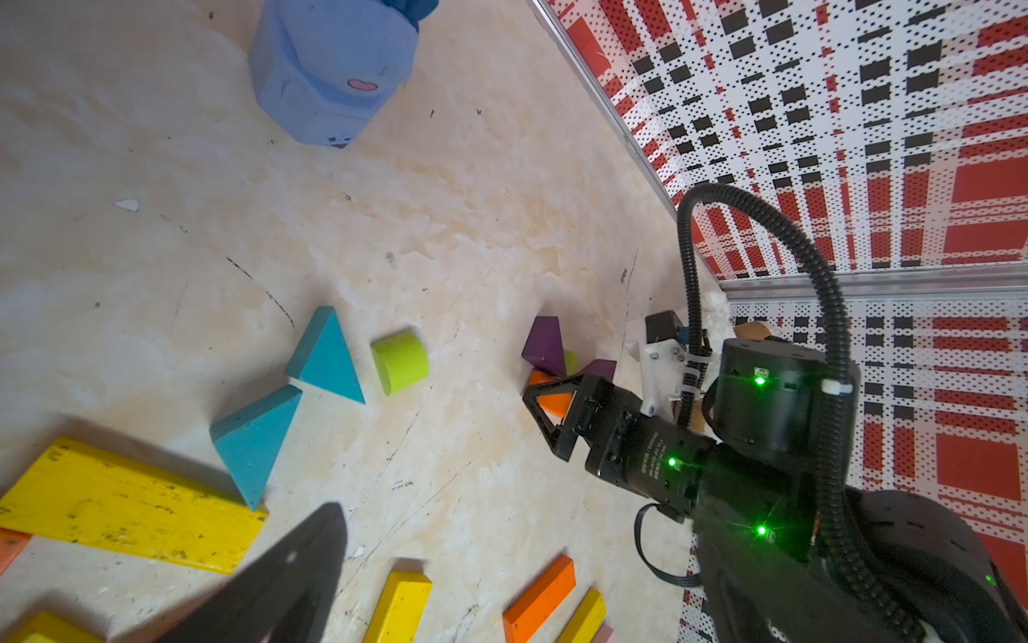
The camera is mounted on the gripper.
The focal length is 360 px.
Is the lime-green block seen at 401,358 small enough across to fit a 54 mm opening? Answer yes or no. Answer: Yes
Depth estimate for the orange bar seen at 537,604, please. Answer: 347 mm
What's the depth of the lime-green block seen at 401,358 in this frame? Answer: 246 mm
